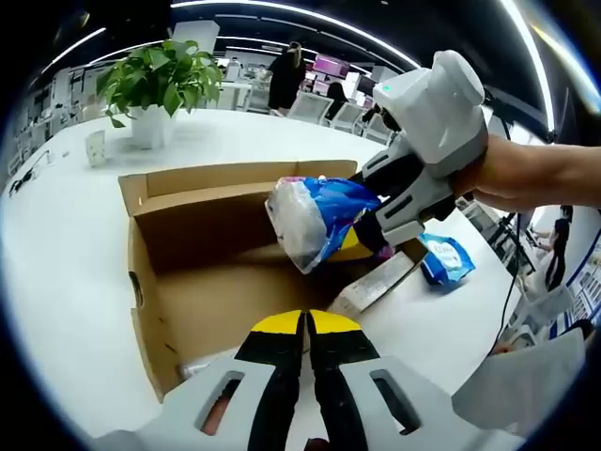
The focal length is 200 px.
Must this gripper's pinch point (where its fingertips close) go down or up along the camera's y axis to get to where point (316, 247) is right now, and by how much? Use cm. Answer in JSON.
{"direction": "up", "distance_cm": 3.1}

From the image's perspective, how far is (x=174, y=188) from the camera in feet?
0.870

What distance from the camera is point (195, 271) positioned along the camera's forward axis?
0.660 ft

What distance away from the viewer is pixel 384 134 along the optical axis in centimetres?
282.2

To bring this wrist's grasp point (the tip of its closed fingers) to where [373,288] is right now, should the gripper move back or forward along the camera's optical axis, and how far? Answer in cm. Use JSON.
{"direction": "forward", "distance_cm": 5.5}

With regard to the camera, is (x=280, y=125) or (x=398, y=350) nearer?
(x=398, y=350)

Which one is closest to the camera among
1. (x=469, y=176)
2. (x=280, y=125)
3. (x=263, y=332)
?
(x=263, y=332)

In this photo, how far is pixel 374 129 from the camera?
274.6 cm

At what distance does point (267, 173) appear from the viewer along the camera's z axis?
366 mm

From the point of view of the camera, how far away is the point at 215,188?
1.018 feet

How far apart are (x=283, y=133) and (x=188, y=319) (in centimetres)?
69.6

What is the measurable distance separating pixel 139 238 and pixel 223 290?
10.8cm

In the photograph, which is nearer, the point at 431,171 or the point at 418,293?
the point at 431,171

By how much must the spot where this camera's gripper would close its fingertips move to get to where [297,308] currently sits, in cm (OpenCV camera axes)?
(-0.9, 4.4, 8.3)

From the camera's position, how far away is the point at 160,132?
36.9 centimetres

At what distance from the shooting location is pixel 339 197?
17.2cm

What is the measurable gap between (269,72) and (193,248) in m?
2.820

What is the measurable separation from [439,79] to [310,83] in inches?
140.56

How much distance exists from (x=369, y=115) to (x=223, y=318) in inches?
133.95

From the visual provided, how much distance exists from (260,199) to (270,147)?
1.283ft

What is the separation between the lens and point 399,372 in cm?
5.0

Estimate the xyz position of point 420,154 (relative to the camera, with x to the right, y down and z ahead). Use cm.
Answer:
(7.5, -4.6, 11.1)

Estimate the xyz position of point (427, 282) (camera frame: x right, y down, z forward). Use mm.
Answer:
(215, 104, 298)

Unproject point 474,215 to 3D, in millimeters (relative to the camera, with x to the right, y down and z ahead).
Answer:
(1960, -98, 1715)

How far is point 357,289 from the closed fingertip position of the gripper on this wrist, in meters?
0.070

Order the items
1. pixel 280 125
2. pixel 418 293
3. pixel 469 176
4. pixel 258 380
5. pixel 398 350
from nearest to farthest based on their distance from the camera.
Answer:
1. pixel 258 380
2. pixel 469 176
3. pixel 398 350
4. pixel 418 293
5. pixel 280 125
